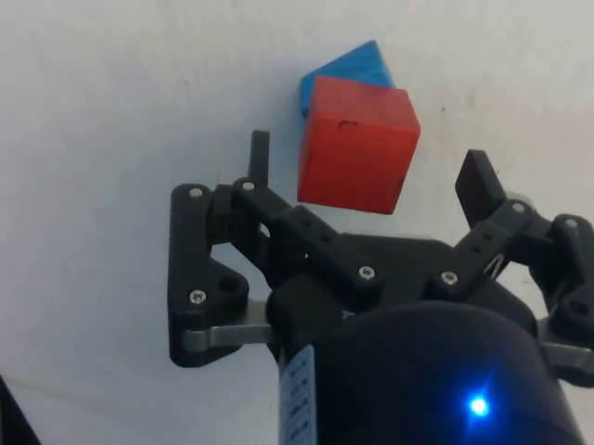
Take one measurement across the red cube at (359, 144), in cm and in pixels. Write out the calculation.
Physical span ≈ 6.3 cm
Edge pixels: (349, 208), (370, 84)
Span in the image = √((370 - 349)² + (208 - 84)²) = 126 px
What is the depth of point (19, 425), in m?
0.552
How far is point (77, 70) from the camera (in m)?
0.349
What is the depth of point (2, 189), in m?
0.399
